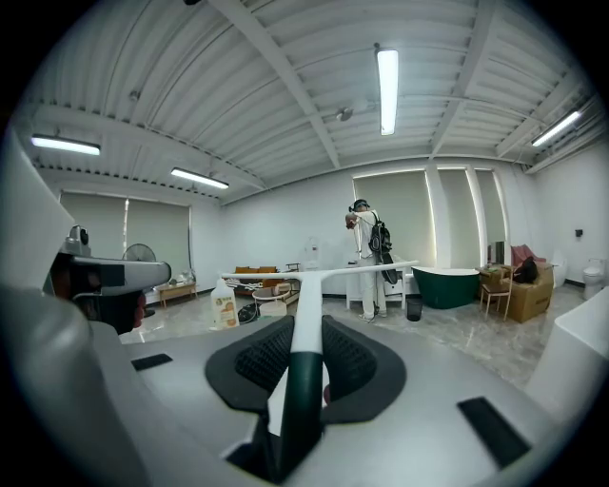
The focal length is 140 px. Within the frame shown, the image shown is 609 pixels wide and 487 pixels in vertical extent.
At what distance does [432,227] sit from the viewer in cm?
236.6

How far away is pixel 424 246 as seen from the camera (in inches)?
95.71

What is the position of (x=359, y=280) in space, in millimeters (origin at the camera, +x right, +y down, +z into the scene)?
(879, 588, 2328)

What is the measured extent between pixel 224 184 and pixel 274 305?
2.60 meters

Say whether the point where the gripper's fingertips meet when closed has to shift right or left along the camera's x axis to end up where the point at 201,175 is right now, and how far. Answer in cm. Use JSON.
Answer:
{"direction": "left", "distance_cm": 199.7}

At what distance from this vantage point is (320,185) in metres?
3.17

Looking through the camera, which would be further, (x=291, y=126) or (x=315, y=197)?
(x=315, y=197)

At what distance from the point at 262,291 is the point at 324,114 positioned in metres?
2.96

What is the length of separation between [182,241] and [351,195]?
463.1cm

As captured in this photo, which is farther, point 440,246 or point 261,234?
point 261,234

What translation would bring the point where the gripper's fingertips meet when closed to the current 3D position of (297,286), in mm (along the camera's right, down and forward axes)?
(-230, 918, 3190)

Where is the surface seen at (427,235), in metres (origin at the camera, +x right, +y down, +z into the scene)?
(2.430, -0.205, 2.406)

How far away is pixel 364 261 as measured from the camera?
195.8cm

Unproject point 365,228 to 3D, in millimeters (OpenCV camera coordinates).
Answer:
(805, -231, 1891)

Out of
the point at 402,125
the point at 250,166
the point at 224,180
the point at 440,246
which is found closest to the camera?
the point at 402,125

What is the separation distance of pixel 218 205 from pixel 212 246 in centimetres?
136.5

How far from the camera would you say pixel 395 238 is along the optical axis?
265.6 centimetres

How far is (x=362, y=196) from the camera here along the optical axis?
2.89 meters

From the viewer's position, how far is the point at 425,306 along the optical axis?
1918mm

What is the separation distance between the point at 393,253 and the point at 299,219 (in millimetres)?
2205

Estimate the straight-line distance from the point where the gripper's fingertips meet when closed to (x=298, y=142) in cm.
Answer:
279.2

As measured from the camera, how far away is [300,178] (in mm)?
3106

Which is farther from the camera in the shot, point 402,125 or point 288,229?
point 288,229

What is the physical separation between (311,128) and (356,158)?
3.863 ft

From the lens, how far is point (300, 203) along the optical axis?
10.993 feet

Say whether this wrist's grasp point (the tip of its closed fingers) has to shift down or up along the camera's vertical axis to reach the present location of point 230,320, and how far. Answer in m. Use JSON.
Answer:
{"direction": "down", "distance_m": 0.262}

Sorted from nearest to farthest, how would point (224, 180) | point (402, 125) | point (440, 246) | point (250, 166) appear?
point (402, 125), point (440, 246), point (250, 166), point (224, 180)
